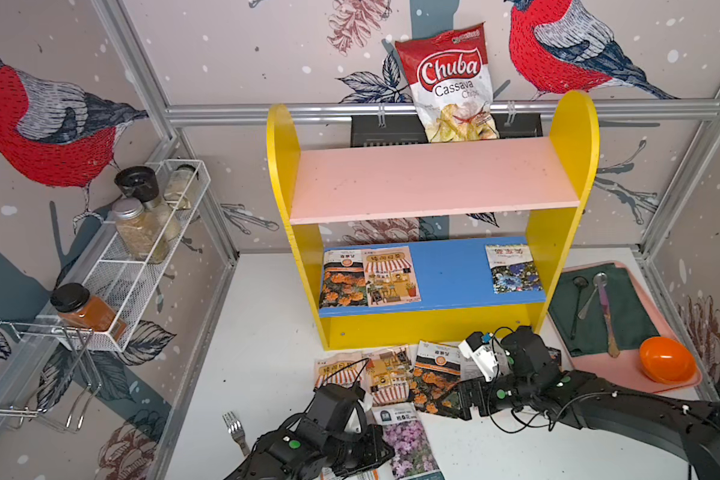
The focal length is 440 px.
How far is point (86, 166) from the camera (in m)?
0.764
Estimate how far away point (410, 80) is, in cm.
84.9
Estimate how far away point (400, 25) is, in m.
0.853
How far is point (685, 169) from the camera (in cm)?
105.6
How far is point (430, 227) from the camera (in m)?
1.240
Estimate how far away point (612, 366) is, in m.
0.992
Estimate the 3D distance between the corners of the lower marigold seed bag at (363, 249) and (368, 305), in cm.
16.1
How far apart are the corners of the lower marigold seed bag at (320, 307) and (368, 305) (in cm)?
10.1
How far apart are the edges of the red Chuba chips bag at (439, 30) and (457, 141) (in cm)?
21.0
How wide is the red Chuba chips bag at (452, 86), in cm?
16.6
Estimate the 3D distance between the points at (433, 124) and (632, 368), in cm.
69.3
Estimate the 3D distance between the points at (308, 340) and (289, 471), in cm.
49.9
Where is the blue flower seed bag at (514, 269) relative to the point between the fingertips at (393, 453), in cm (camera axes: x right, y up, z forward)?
26.5, 35.2, 17.9
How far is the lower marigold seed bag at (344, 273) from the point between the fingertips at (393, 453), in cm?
40.2
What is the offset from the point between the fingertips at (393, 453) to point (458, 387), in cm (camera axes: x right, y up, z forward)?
11.5, 13.8, -6.1
